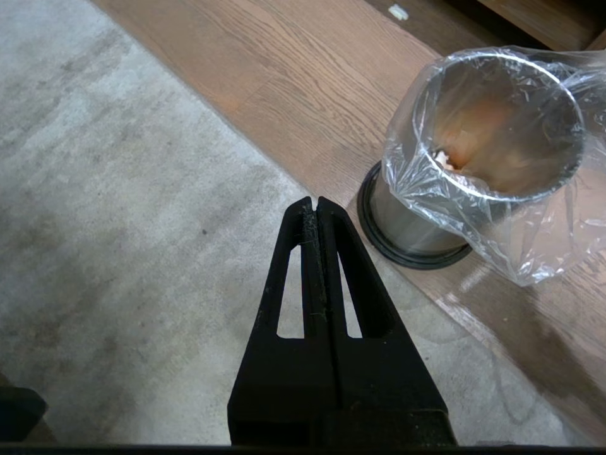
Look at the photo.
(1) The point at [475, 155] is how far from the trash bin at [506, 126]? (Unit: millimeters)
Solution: 91 millimeters
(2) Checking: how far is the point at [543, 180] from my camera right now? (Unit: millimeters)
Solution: 509 millimeters
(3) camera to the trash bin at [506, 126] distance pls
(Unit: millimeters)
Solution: 599 millimeters
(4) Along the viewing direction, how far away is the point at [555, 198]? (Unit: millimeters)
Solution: 483 millimeters
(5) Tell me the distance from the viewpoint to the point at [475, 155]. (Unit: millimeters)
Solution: 686 millimeters
